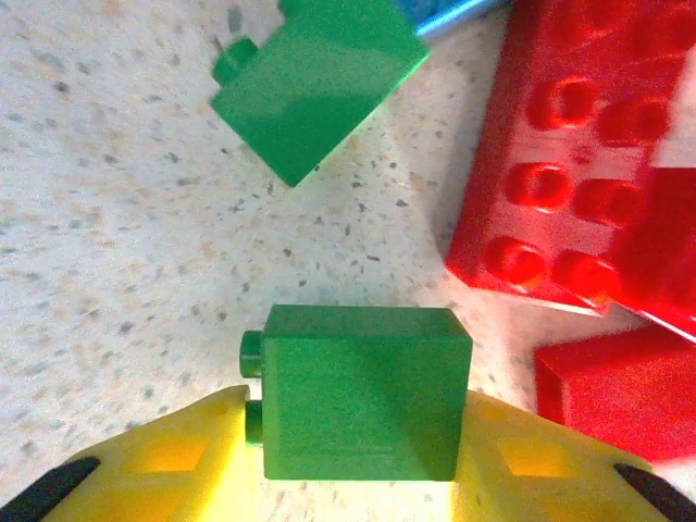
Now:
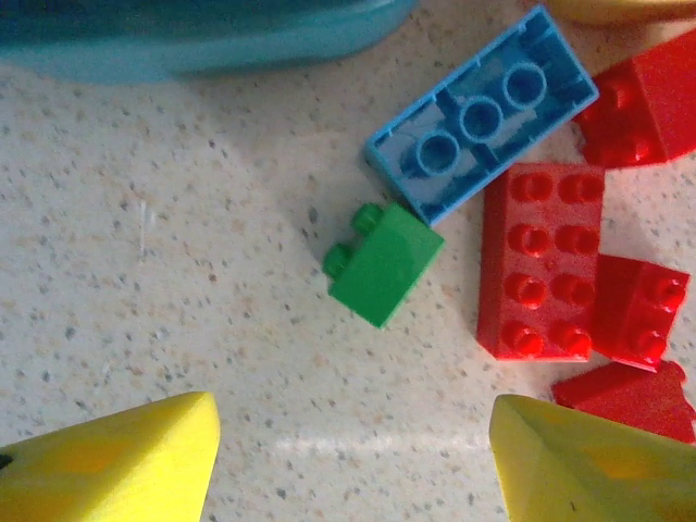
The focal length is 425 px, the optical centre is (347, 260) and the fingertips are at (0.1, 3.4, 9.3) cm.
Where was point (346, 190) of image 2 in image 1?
out of view
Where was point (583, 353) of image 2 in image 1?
[599, 305]
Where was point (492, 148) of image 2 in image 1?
out of view
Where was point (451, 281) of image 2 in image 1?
[427, 169]
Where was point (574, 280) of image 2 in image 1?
[615, 185]
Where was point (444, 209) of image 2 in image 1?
[438, 11]
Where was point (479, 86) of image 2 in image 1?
out of view
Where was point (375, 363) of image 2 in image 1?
[293, 269]
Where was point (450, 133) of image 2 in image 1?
out of view
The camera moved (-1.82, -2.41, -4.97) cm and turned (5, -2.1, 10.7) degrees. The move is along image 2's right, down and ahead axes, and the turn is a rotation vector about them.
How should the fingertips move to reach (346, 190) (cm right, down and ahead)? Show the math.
Same point in image 1: out of view, so can't triangulate
Estimated depth ≈ 14.6 cm
Right of the camera = (x − centre x) × depth ÷ focal length = (346 − 347) × 14.6 ÷ 425 = 0.0 cm
Down from the camera = (y − centre y) × depth ÷ focal length = (190 − 260) × 14.6 ÷ 425 = -2.4 cm
Offset = (right, down, depth) − fingertips = (0.0, -2.4, 14.6) − (0.1, 3.4, 9.3) = (-0.1, -5.8, 5.3) cm
Would closing now pinch that exact spot? no
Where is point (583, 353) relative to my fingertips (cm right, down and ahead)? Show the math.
Same point in image 1: (599, 305)
Lens distortion: small
With the camera's turn undone = (599, 305) rotated by (-5, 2.1, -10.7) degrees = (630, 293)
Disparity in y = 293 − 353 = -60 px
Pixels from centre = 293 − 260 = 33 px
Depth = (focal length × move down − pixels from centre × move ahead) ÷ disparity = (425 × (-2.41) − 33 × (-4.97)) ÷ (-60) = (-1024.25 − (-164.01)) ÷ (-60) = -860.24 ÷ (-60) = 14.3 cm
Right of the camera = (x − centre x) × depth ÷ focal length = (583 − 347) × 14.3 ÷ 425 = 7.9 cm
Down from the camera = (y − centre y) × depth ÷ focal length = (353 − 260) × 14.3 ÷ 425 = 3.1 cm
Offset = (right, down, depth) − fingertips = (7.9, 3.1, 14.3) − (0.1, 3.4, 9.3) = (7.8, -0.3, 5.0) cm
Would closing now pinch that exact spot? no
